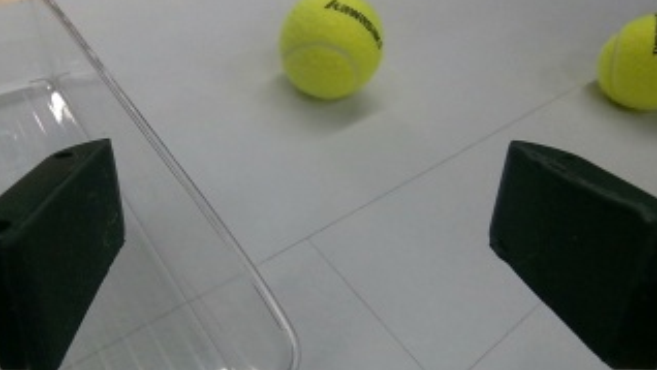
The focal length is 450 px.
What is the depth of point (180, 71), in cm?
29.8
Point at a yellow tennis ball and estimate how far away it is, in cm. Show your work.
Position in the image: (331, 29)
Opposite edges: (279, 44), (381, 44)
Apparent size = 381 − 279 = 102 px
Real size ≈ 6.1 cm
Depth = focal length × real size / apparent size = 450 × 6.1 / 102 = 26.9 cm
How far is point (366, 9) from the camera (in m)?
0.27
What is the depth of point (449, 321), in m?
0.20
